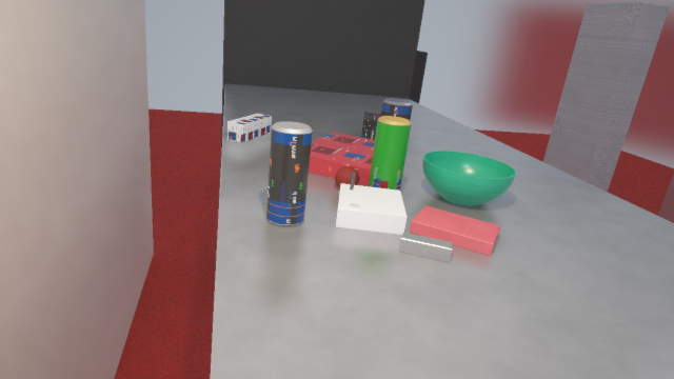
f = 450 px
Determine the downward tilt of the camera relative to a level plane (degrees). ~20 deg
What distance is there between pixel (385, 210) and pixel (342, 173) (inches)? ~5.6 inches
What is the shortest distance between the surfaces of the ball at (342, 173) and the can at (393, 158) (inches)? ~0.7 inches
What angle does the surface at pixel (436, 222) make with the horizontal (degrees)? ~2 deg
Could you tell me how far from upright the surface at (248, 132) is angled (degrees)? ~0 deg
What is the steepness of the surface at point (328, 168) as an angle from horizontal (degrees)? ~90 deg
